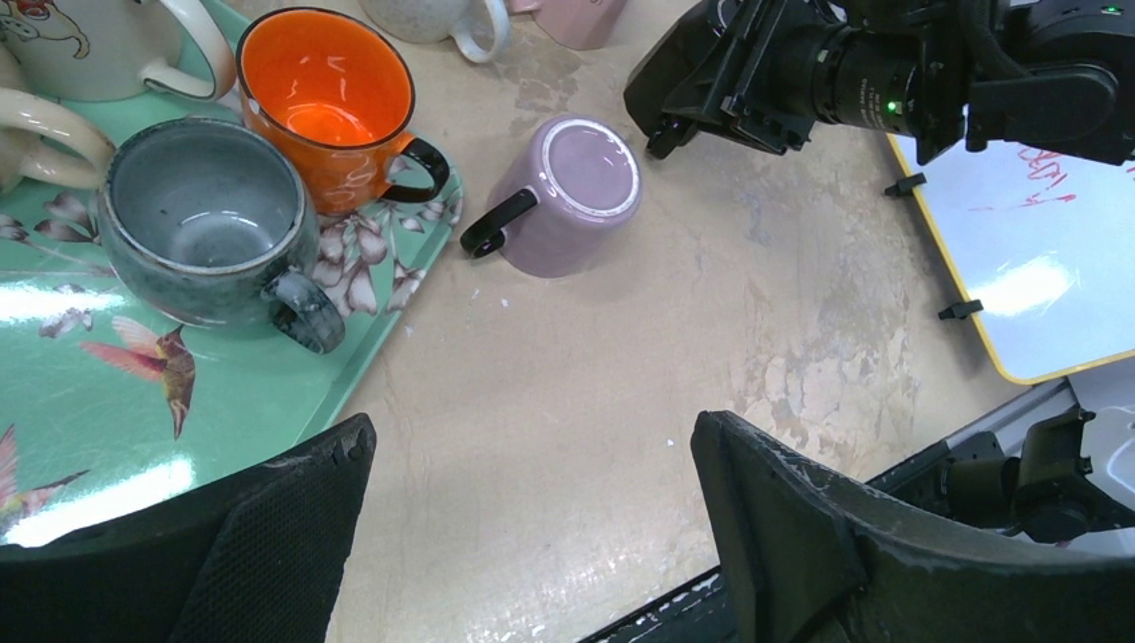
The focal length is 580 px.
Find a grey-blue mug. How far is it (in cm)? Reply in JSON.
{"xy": [206, 210], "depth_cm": 32.6}
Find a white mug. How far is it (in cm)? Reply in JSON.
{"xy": [97, 47], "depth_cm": 29.5}
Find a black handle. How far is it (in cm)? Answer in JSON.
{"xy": [419, 150], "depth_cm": 32.7}
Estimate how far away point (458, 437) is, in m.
0.372
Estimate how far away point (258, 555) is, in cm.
9.5
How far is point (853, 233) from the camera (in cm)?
61.2
